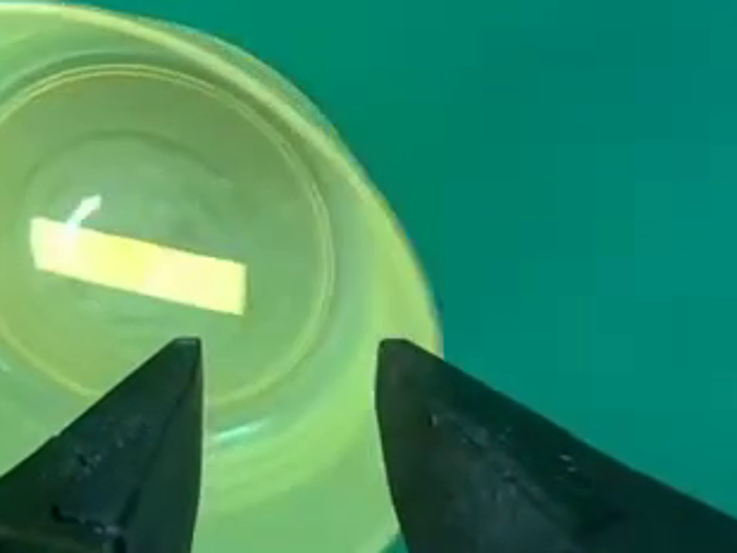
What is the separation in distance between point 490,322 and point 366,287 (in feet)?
0.122

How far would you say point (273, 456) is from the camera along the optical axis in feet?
0.512

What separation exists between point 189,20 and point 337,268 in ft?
0.187

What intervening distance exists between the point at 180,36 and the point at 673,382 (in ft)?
0.430

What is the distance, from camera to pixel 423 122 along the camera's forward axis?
15.7 centimetres

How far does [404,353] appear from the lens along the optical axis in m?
0.102

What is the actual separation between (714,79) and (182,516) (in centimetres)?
12.7

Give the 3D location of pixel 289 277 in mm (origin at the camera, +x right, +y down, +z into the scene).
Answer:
(-17, 0, 159)

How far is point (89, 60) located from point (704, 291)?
0.134 m

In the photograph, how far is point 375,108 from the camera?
6.11 inches

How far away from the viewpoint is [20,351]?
16.2 centimetres

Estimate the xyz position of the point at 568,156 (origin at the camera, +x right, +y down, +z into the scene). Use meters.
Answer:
(0.038, -0.024, 0.161)

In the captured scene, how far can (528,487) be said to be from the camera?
2.73 inches

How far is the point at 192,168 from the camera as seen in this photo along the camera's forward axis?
0.484 feet

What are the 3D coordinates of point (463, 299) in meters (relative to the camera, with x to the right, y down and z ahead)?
(0.020, 0.005, 0.176)

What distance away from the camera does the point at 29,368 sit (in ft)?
0.536

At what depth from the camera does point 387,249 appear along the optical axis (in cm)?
15.5

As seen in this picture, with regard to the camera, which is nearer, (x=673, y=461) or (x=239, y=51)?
(x=239, y=51)

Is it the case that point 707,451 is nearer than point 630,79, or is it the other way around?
point 630,79

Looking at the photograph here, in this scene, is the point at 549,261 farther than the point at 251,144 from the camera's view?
Yes

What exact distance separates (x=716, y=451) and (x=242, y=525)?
0.375 ft
